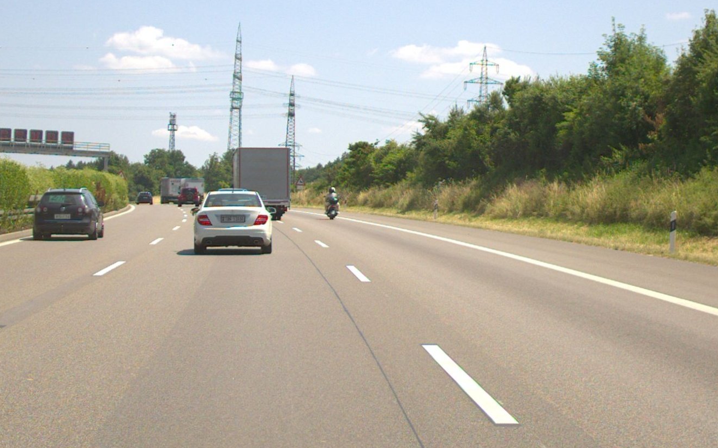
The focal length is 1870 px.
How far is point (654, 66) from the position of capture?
8003 cm

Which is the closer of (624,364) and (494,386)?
(494,386)

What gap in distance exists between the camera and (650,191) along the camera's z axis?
6413 centimetres

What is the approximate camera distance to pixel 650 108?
254ft

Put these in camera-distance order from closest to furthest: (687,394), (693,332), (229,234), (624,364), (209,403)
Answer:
1. (209,403)
2. (687,394)
3. (624,364)
4. (693,332)
5. (229,234)

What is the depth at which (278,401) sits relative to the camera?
43.0ft

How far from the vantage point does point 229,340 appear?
18.3 meters

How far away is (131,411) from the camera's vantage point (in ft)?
40.9

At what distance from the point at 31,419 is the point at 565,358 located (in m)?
6.08

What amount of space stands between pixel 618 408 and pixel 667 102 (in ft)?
220

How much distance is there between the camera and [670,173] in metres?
67.6

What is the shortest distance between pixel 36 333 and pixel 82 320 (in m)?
2.00

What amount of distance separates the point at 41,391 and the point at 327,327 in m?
6.66

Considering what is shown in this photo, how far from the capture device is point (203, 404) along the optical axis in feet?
42.5

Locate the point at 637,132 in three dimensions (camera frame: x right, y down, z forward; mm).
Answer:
(11838, -3875, 79481)

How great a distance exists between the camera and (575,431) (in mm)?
11763

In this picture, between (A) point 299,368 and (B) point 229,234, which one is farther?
(B) point 229,234

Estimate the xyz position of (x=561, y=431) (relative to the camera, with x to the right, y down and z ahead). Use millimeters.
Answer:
(1278, 1300, 11822)

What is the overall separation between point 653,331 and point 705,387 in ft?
18.4

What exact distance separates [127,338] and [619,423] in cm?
732

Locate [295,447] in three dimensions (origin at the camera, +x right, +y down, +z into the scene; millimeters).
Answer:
(-370, 1298, 10932)

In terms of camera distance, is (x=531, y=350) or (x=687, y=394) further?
(x=531, y=350)

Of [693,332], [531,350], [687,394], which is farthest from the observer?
[693,332]
